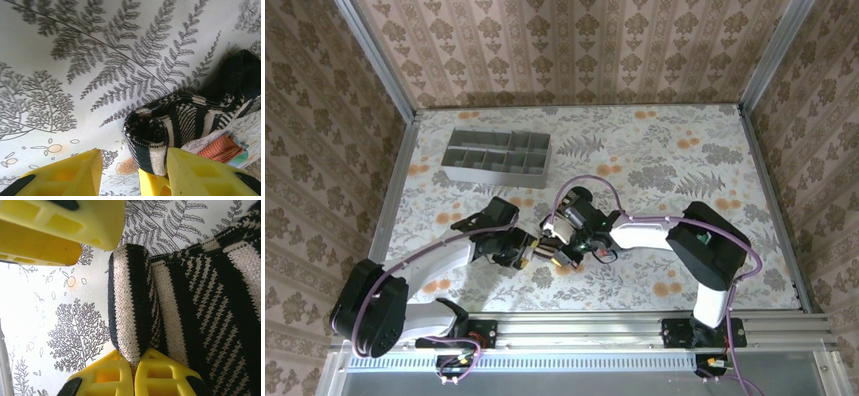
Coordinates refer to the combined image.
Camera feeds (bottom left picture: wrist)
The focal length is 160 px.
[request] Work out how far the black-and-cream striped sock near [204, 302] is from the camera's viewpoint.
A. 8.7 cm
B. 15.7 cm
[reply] A. 8.7 cm
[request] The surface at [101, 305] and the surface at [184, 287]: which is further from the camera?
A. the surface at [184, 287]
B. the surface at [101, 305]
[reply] B. the surface at [101, 305]
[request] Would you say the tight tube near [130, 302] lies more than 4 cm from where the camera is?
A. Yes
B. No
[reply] A. Yes
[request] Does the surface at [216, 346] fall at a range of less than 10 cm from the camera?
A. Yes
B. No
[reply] A. Yes
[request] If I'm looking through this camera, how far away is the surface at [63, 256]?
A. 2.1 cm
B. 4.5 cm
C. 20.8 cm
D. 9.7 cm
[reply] D. 9.7 cm
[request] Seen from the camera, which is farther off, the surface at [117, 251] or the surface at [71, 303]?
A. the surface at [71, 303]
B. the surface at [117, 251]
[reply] A. the surface at [71, 303]
